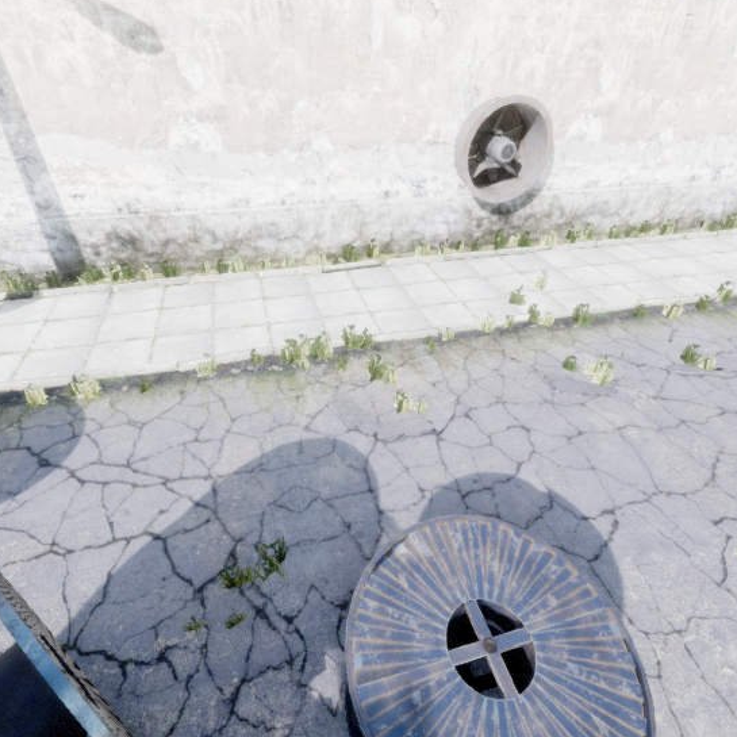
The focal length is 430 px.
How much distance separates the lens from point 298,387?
672cm

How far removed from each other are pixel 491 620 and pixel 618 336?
21.2 feet

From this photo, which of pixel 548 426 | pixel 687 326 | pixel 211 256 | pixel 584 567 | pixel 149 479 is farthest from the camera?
pixel 211 256

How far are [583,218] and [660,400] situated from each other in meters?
7.06

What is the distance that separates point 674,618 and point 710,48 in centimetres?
1251

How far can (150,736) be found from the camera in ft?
11.3

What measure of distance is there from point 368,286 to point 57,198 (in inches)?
252

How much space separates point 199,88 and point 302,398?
20.3 ft

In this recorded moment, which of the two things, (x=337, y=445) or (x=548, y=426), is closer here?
(x=337, y=445)

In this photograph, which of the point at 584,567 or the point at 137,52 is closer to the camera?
the point at 584,567

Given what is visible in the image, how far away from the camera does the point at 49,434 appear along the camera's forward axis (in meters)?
5.77

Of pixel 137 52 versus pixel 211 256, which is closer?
pixel 137 52

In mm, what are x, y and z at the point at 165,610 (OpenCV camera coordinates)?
(-1912, 2268, 4142)

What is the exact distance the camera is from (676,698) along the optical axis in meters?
3.80

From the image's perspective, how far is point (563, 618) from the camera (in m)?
3.40

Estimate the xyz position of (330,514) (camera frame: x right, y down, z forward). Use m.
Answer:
(-0.44, 1.65, 5.01)

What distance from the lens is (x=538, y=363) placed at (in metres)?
7.45

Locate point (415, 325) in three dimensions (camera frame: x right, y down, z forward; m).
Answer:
(0.90, -0.84, 8.27)

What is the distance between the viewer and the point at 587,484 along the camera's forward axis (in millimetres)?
5487

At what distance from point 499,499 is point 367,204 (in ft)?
24.1

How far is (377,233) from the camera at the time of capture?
10.5 meters

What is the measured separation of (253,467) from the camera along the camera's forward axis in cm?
549

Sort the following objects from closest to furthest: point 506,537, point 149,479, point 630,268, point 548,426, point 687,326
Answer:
point 506,537 → point 149,479 → point 548,426 → point 687,326 → point 630,268
